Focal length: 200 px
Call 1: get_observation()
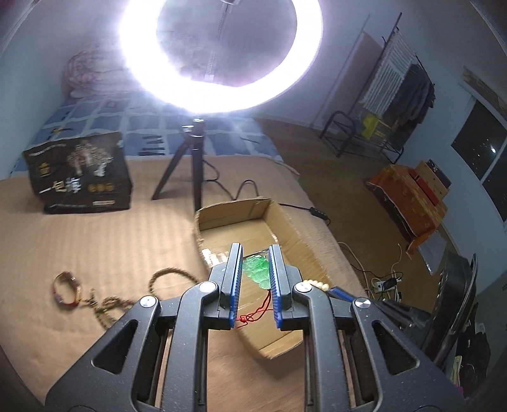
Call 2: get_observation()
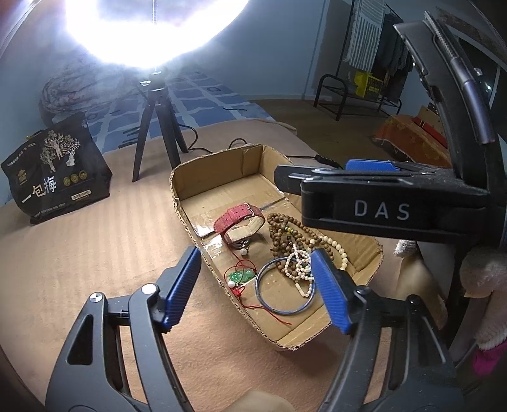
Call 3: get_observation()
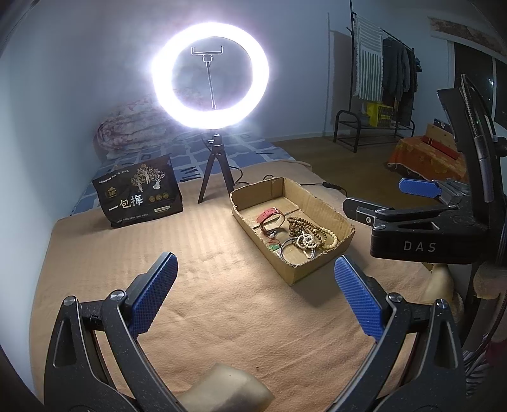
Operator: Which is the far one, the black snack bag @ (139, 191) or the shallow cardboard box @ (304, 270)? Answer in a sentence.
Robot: It's the black snack bag.
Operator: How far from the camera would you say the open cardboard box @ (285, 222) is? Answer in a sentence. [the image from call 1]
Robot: I'd say 15.0 inches.
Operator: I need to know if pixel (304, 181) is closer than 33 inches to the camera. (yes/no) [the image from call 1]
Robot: no
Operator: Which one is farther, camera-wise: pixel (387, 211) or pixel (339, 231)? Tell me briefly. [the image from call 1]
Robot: Pixel (387, 211), I'd say.
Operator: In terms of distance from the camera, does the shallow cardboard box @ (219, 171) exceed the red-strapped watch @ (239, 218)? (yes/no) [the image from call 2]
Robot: yes
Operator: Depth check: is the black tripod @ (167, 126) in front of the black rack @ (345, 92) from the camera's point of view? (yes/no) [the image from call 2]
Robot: yes
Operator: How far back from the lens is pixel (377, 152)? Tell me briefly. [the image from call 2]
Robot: 50.1 inches from the camera.
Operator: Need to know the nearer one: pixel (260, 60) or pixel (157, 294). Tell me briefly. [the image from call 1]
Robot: Pixel (260, 60), it seems.
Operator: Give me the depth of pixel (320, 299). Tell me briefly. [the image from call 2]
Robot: Approximately 8.1 inches.
